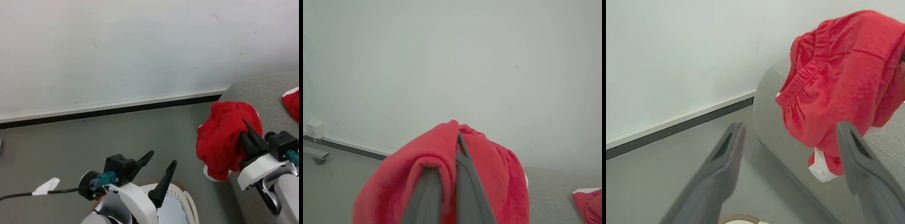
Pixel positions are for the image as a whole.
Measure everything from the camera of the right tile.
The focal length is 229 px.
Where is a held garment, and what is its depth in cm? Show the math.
Pixel: (845, 76)
Edges: (793, 137), (893, 19)
Span in the image = sqrt((893 - 793)^2 + (137 - 19)^2) = 155 px
Actual span: about 15.2 cm
Distance = focal length * actual span / span in the image = 229 * 15.2 / 155 = 22.5 cm
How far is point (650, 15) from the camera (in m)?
0.56
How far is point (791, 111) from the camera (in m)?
0.27
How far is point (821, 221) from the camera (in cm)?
64.4
